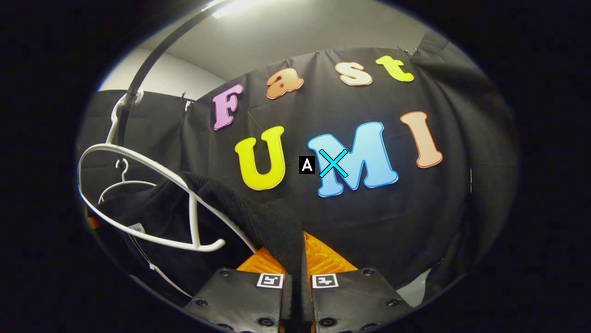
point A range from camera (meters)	0.578
